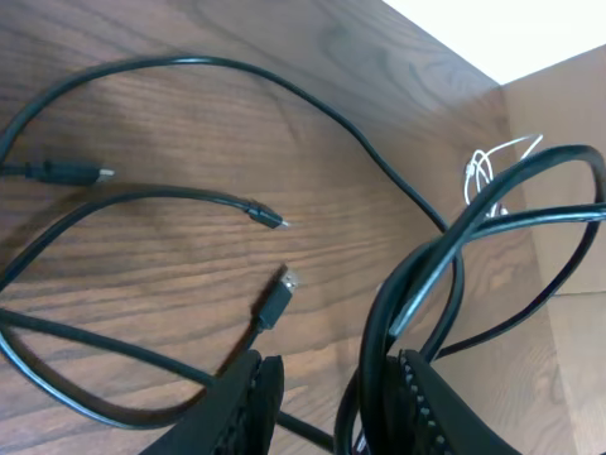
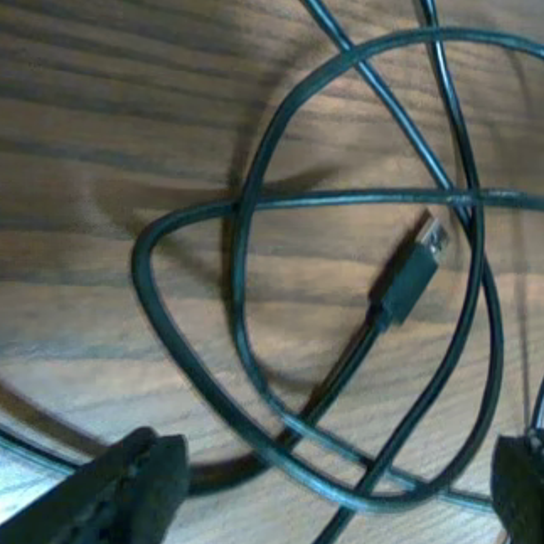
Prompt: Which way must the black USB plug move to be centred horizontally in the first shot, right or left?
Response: right

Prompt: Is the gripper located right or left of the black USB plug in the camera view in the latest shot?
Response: left

